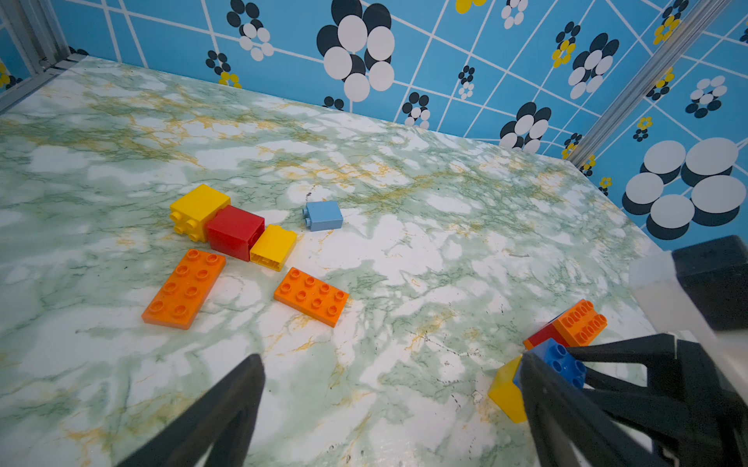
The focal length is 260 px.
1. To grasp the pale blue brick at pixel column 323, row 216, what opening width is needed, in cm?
4.5
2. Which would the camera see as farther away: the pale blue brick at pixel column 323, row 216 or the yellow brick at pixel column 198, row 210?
pale blue brick
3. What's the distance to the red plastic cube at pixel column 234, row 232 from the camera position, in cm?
24.9
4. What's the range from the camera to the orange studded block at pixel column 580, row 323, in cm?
27.6
